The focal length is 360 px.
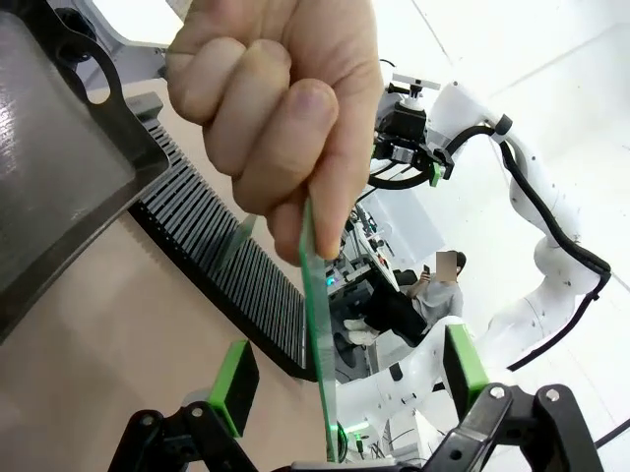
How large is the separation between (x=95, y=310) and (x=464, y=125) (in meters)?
0.64

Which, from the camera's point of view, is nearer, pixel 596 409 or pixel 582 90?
pixel 596 409

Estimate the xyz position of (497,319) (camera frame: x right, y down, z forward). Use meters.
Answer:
(0.398, 0.170, 0.697)

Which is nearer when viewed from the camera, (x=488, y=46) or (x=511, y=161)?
(x=511, y=161)

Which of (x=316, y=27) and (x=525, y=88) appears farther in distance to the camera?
(x=525, y=88)

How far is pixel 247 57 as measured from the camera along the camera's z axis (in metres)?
0.12

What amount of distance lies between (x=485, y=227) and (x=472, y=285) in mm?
791

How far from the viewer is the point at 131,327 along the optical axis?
0.981 ft

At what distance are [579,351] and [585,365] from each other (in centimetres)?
14.2

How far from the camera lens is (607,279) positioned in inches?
21.74

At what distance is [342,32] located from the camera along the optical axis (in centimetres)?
13.0

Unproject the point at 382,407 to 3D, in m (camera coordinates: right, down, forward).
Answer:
(0.153, 0.377, 0.740)

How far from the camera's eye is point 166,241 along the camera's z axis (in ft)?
1.32

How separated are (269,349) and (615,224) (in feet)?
12.48

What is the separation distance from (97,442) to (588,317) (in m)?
3.43

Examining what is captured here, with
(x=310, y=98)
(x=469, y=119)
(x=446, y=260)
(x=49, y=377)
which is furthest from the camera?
(x=446, y=260)

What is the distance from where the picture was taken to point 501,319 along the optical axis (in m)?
0.69

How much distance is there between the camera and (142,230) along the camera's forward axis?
38.7 cm

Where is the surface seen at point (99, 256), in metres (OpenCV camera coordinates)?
(-0.211, 0.015, 0.307)

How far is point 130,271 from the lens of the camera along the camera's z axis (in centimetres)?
33.7

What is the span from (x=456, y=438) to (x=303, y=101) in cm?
11.6

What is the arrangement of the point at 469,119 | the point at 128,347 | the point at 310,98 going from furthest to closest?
the point at 469,119, the point at 128,347, the point at 310,98

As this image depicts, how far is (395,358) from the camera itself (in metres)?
3.76
